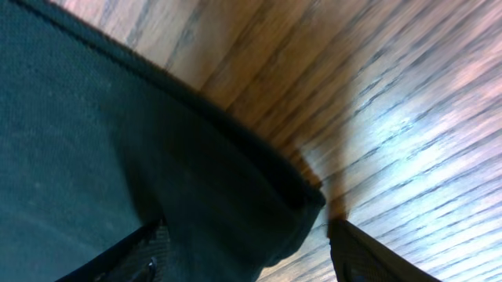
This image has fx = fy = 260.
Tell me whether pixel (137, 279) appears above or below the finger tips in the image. Below.
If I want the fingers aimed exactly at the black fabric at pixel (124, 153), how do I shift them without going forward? Left by 4.1 cm / up by 3.2 cm.
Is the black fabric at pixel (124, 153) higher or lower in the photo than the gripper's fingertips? Higher.
